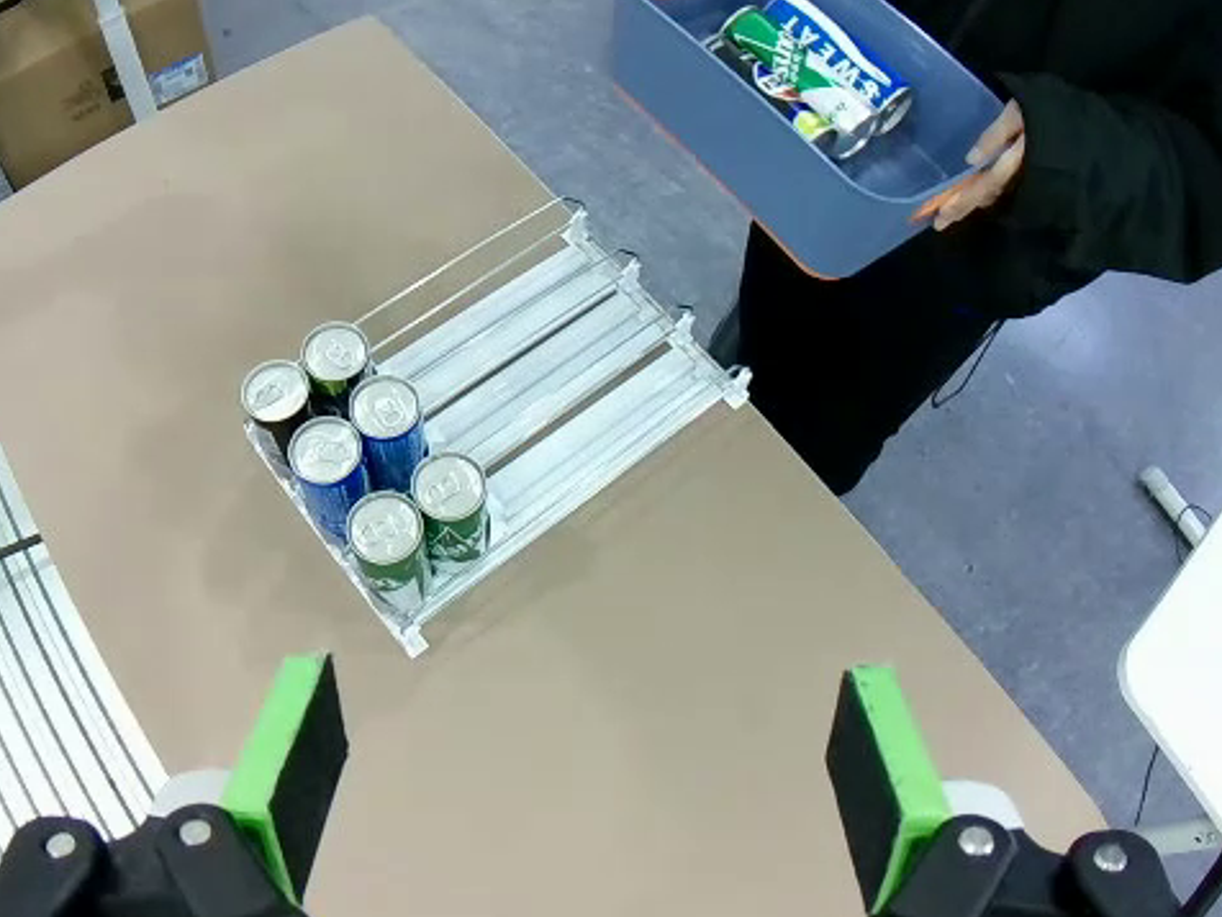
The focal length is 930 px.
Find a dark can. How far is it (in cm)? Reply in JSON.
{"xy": [324, 453], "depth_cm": 62.7}
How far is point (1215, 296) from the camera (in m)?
2.171
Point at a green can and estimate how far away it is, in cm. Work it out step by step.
Position in the image: (450, 484)
Endpoints: (424, 516), (486, 500)
Size in the image = √((486 − 424)² + (516 − 500)²) = 64 px
Real size ≈ 4.4 cm
Distance = focal length × real size ÷ size in the image = 930 × 4.4 ÷ 64 = 63.9 cm
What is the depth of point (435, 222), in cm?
89.8
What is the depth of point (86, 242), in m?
0.858
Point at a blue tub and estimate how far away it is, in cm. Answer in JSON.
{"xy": [838, 219], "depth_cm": 57.2}
